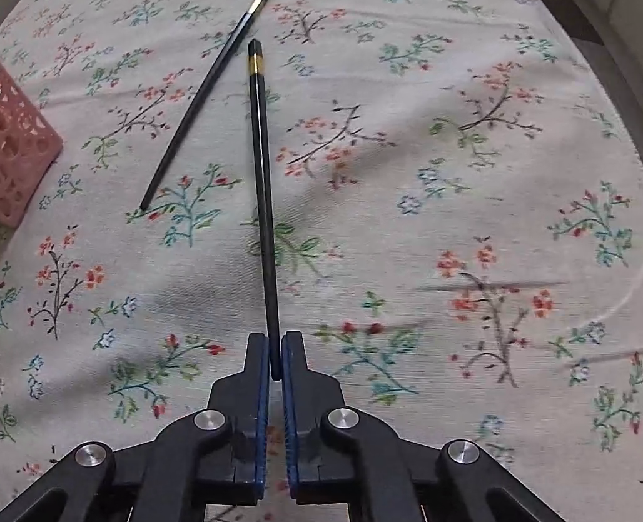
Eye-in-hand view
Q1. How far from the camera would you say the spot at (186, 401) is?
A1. 13.6 cm

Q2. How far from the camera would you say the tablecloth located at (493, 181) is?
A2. 16.0 cm

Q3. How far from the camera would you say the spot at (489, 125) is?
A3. 17.3 cm

